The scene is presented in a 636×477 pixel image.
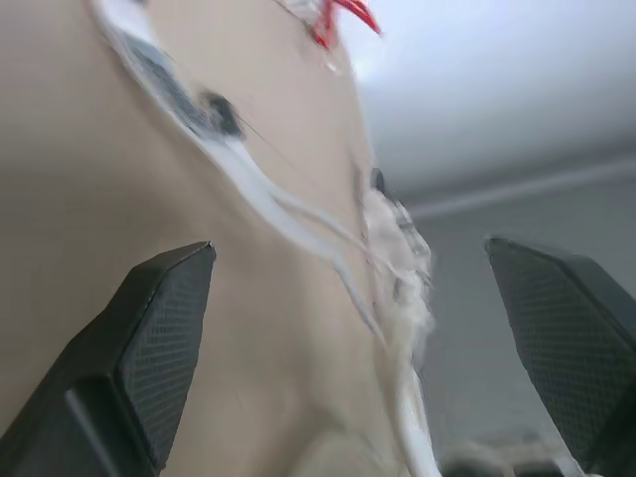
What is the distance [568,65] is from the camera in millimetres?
869

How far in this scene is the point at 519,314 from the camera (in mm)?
88

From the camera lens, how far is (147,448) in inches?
2.48

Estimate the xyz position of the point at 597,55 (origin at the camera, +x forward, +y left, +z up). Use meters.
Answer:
(0.856, -0.620, 0.408)

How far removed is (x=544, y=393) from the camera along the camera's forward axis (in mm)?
79

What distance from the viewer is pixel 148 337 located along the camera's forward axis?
0.063 metres

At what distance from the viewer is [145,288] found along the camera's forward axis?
0.225 ft

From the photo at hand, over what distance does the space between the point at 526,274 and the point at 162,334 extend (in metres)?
0.075

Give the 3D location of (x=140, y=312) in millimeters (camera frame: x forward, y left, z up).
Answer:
(63, 29, -12)

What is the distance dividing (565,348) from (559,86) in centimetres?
104.7

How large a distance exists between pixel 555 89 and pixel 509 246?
3.344 feet

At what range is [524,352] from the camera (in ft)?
0.287

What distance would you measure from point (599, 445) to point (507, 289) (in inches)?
1.50

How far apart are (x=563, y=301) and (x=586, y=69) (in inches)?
41.73

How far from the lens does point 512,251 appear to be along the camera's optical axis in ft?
0.302

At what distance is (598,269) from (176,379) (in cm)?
8.3

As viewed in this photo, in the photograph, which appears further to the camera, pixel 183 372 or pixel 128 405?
pixel 183 372

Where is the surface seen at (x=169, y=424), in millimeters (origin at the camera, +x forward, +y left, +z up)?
(71, 28, -34)

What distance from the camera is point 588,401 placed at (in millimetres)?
65
